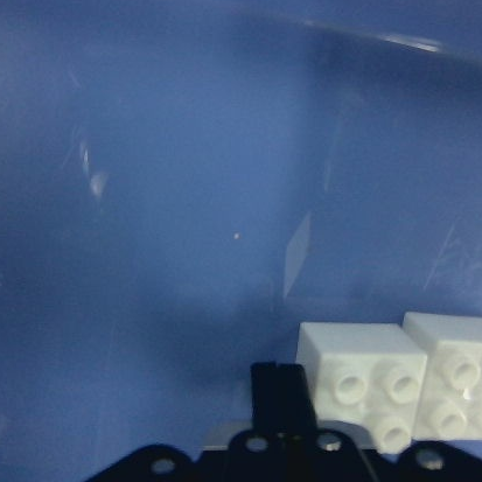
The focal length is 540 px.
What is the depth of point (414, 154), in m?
0.156
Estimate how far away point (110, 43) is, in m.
0.135
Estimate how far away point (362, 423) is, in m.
0.151
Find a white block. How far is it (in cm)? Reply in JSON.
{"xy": [476, 379], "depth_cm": 15.1}
